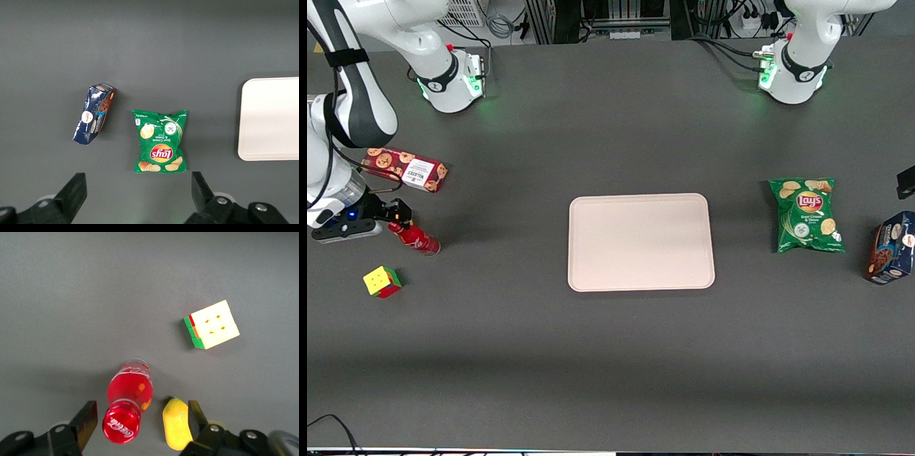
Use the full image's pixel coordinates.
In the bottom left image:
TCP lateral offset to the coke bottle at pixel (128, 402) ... 0.8 cm to the left.
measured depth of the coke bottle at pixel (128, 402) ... 14.1 cm.
